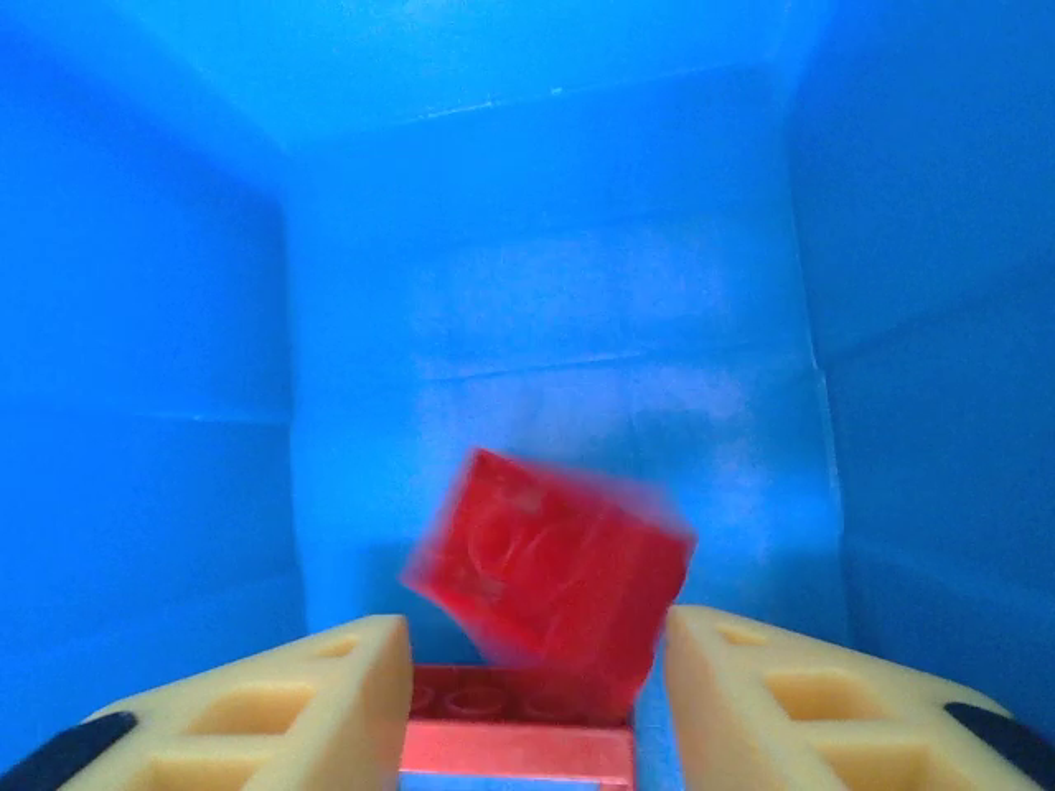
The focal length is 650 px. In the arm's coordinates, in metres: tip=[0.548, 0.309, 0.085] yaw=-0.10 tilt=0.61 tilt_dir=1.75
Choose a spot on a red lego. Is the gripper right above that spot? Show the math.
Red lego: at (557, 567)
Spot straight below the gripper: (554, 617)
Error right in the image ≈ 0.000 m
Error up in the image ≈ 0.009 m
Image right, in the arm's axes = (cos(yaw), sin(yaw)) = (cos(-0.10), sin(-0.10)) = (0.995, -0.100)
Image up, in the arm's axes = (-sin(yaw), cos(yaw)) = (0.100, 0.995)
Move = error right · image right + error up · image up = 0.000 · (0.995, -0.100) + 0.009 · (0.100, 0.995) = (0.001, 0.009) m
Target = tip + move = (0.548, 0.309) + (0.001, 0.009) = (0.549, 0.318) m
Distance to move = √(0.001² + 0.009²) = 0.009 m
Lined up (within 0.02 m)? 0.009 < 0.02, so yes
